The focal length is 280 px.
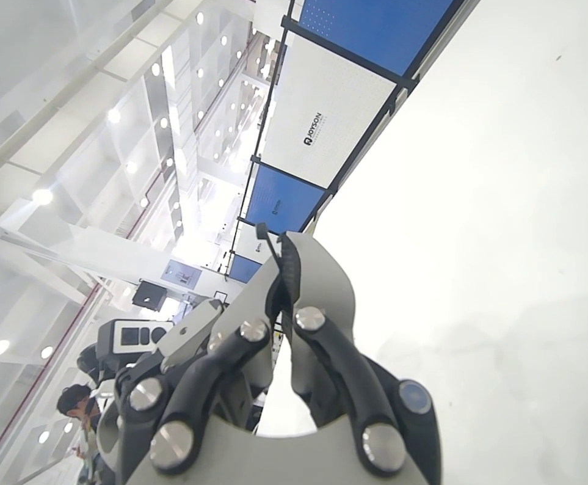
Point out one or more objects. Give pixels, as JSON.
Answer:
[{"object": "zip tie", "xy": [263, 233]}]

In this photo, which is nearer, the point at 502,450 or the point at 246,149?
the point at 502,450

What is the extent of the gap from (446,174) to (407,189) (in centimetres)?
6.7

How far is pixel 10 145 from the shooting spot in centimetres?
314.8

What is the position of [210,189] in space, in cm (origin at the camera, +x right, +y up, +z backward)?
(-183.1, 115.3, -603.0)

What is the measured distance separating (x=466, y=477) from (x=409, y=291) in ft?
0.447

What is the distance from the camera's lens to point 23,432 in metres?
4.037

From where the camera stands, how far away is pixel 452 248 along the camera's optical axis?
216 mm

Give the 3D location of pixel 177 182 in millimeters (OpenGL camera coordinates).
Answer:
(-2401, 1231, -5705)

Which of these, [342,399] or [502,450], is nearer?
[342,399]

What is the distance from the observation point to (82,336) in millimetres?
4481

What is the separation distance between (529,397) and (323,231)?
20.37 inches

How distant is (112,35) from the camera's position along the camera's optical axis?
4086 mm

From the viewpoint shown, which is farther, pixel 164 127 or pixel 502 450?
pixel 164 127

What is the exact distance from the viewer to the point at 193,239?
5829 mm

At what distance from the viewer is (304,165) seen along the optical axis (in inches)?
101.54

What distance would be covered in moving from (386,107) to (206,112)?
490.2cm

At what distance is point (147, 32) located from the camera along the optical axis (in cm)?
416.7
